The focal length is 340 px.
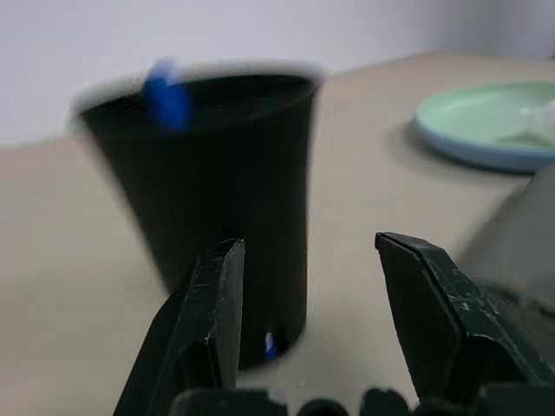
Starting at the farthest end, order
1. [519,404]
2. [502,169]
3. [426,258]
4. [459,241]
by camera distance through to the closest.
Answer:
[502,169]
[459,241]
[426,258]
[519,404]

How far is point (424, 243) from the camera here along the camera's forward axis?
8.6 centimetres

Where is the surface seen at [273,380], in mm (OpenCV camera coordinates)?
(-1, 71, 143)

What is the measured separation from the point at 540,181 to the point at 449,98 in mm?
229

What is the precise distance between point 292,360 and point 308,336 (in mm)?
13

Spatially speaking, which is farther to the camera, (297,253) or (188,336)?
(297,253)

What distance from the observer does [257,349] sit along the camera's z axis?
0.477 ft

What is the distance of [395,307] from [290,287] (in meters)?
0.057

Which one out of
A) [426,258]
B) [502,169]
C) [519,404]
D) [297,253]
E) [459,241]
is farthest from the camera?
[502,169]

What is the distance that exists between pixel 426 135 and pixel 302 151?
0.246 meters

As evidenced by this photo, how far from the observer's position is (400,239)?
92mm

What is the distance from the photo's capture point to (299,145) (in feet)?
0.374

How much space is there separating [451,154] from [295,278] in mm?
229

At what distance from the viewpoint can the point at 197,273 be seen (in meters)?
0.075

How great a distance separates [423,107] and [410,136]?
42 mm

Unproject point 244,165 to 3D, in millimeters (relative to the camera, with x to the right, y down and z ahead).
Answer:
(-9, -13, 100)

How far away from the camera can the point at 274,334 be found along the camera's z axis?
0.477 feet

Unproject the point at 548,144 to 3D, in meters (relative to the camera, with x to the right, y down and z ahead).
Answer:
(0.245, -0.060, 0.305)

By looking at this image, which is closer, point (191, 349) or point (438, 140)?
point (191, 349)

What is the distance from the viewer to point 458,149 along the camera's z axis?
11.40 inches

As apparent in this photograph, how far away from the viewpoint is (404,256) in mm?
84

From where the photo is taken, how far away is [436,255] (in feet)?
0.257

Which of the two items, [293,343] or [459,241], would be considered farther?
[459,241]
